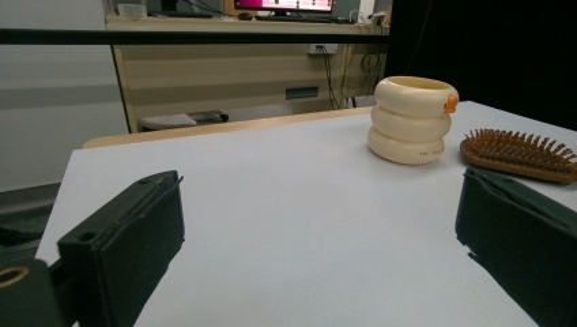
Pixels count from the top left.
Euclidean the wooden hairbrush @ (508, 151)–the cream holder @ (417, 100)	155 mm.
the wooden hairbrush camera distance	384 mm.
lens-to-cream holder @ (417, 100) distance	343 mm.
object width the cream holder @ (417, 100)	95 mm.
